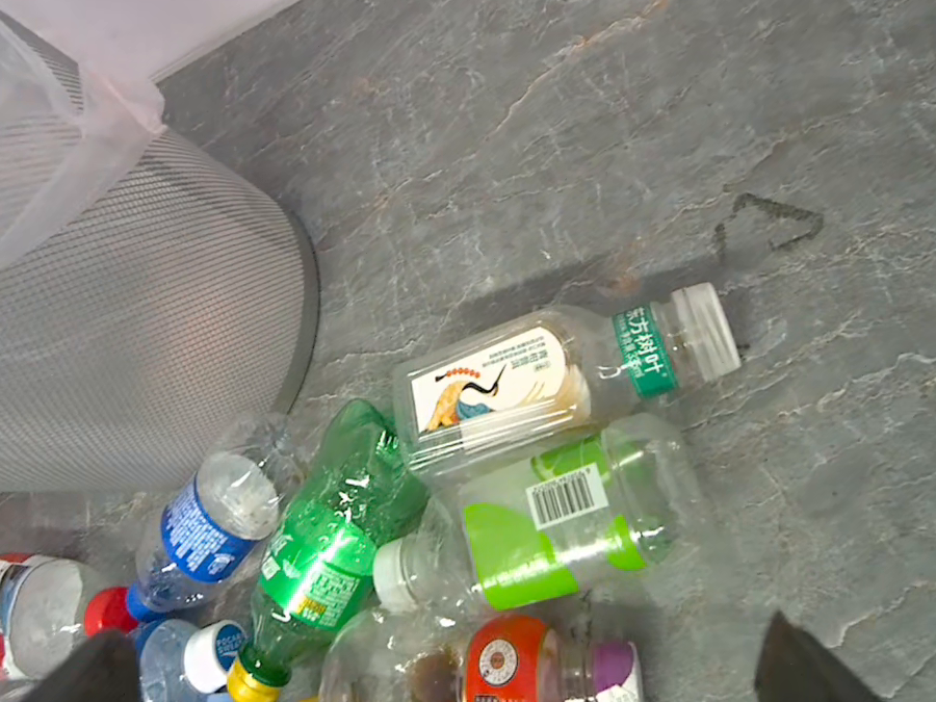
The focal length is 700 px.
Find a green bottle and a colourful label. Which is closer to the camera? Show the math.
Green bottle: pixel (357, 507), depth: about 36.3 cm
Colourful label: pixel (641, 341), depth: about 31.6 cm
Comparison: 31.6 < 36.3
Closer to the camera: colourful label
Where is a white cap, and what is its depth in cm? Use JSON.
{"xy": [697, 303], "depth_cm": 31.3}
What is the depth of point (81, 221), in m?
0.329
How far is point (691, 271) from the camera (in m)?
0.357
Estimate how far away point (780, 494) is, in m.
0.309
